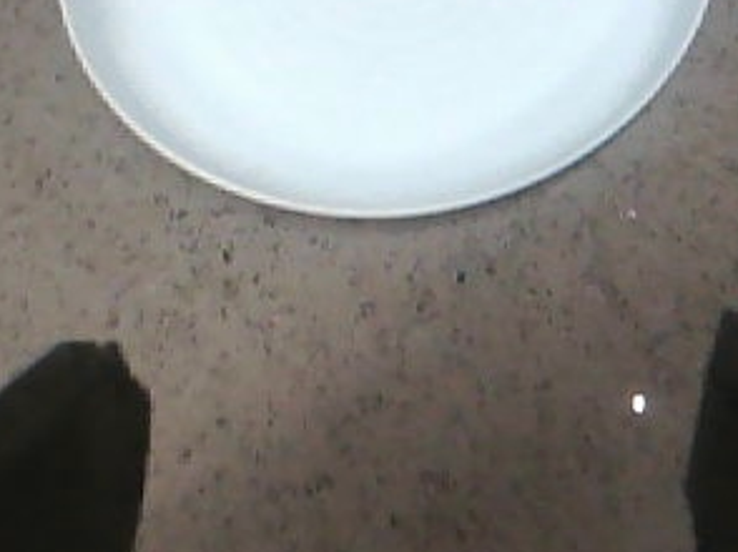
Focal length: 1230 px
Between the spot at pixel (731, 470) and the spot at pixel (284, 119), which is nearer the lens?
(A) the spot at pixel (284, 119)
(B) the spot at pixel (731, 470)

B

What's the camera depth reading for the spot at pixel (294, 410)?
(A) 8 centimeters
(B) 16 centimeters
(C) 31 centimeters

C

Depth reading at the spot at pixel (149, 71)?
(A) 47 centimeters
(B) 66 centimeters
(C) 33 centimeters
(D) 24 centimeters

C

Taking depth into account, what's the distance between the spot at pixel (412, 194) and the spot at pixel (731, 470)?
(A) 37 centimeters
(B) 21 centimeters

B

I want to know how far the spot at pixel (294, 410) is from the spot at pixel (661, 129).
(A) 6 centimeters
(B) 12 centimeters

B

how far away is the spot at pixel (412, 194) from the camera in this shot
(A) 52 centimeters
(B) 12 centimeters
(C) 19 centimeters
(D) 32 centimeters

D

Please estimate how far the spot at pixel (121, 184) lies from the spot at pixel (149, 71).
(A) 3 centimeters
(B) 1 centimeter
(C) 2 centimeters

A

